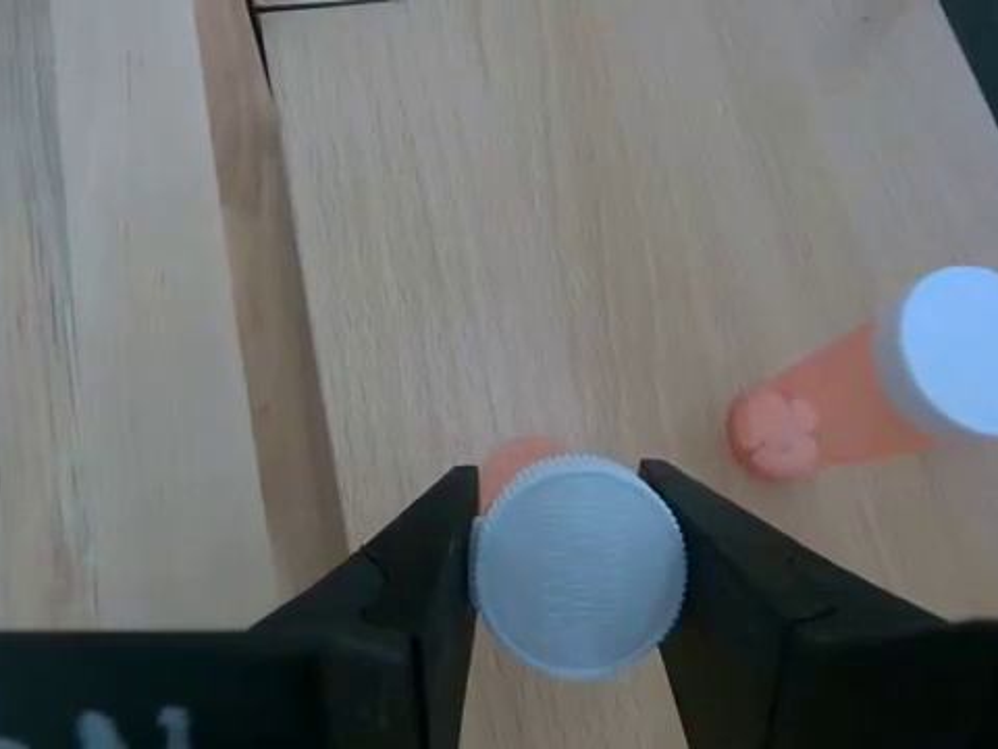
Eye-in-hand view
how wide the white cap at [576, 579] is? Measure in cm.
approx. 2.6 centimeters
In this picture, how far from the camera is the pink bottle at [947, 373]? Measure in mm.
approx. 95 millimeters
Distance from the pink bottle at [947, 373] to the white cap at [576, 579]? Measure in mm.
approx. 61 millimeters
